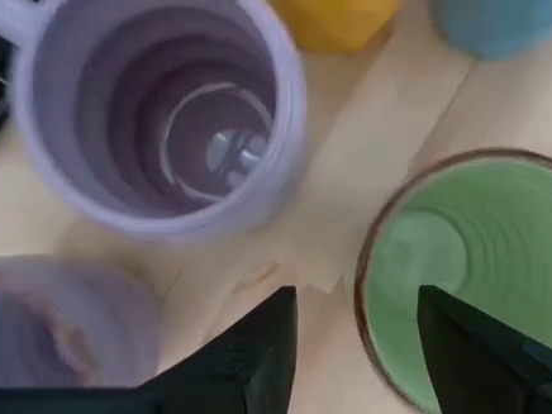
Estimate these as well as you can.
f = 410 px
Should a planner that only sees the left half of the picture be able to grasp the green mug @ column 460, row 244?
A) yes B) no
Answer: B
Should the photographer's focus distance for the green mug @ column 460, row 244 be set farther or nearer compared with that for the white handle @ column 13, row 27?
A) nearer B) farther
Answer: B
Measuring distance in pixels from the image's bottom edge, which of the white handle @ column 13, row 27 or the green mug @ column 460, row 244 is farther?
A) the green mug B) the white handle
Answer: B
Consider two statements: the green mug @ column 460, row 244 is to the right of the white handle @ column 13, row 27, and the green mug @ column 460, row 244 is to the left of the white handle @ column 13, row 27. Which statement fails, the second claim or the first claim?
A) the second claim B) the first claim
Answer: A
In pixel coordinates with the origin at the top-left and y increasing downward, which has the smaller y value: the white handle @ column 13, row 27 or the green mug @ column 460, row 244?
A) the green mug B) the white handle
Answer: B
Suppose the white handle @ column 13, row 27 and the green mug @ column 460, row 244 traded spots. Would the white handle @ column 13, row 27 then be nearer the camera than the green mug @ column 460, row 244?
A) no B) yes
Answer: A
